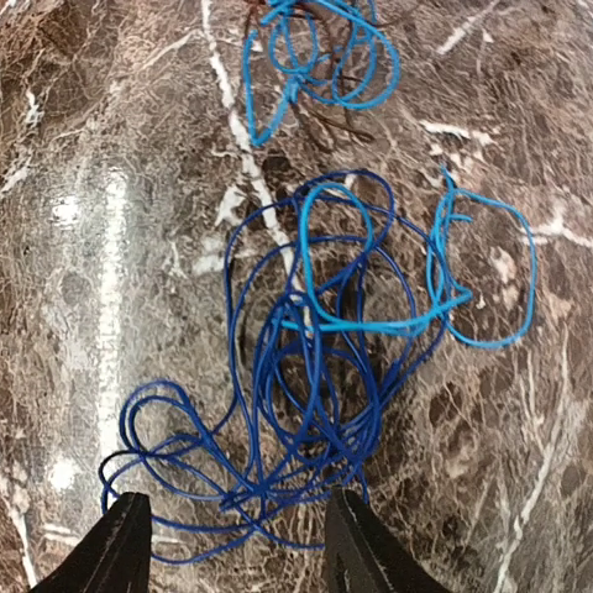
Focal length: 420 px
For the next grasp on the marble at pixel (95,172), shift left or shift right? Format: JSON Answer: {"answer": "left"}
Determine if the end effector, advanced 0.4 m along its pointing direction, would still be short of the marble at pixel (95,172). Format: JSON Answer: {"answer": false}
